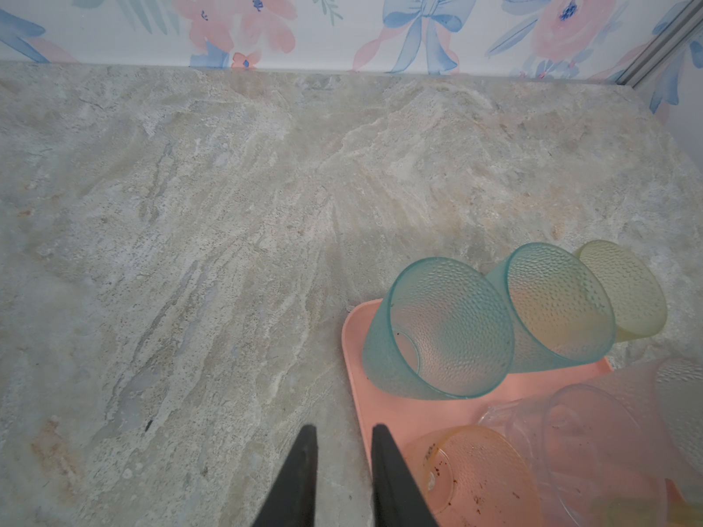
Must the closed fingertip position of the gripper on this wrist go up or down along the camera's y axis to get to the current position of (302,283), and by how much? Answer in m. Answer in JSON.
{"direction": "up", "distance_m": 0.034}

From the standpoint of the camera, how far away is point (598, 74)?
2.050ft

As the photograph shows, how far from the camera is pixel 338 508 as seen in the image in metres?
0.22

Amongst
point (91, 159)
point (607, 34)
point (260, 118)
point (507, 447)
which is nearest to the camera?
point (507, 447)

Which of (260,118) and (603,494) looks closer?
(603,494)

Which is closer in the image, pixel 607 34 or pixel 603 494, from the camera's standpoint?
pixel 603 494

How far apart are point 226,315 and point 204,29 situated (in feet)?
1.17

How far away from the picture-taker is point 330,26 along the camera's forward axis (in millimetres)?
422

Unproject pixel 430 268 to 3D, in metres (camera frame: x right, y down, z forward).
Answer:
(0.049, 0.003, 0.187)

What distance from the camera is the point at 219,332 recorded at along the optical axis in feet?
0.85

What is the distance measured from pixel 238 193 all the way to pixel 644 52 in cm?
82.7

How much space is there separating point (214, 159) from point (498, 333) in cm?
32.7

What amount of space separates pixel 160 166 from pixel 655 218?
675 millimetres

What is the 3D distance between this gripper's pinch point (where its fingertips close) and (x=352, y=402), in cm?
17.3

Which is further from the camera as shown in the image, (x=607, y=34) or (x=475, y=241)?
(x=607, y=34)

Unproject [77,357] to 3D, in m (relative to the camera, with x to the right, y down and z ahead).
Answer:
(-0.217, 0.069, 0.230)

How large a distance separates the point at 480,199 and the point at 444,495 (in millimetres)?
313

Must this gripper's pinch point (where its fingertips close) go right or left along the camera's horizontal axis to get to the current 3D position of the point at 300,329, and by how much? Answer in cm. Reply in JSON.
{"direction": "left", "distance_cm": 4.5}

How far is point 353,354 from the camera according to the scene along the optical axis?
0.27 m

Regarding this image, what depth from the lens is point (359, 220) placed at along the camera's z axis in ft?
1.11

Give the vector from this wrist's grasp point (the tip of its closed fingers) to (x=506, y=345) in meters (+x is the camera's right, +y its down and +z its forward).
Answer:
(0.093, -0.008, 0.081)

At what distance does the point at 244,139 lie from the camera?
1.170ft

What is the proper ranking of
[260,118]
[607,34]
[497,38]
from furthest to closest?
[607,34]
[497,38]
[260,118]

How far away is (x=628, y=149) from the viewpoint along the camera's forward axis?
51.3 cm

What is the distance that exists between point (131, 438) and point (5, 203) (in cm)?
23.9

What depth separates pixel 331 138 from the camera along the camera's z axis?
1.268ft

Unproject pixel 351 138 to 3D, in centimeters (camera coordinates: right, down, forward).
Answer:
(0.0, -15.3, 39.4)
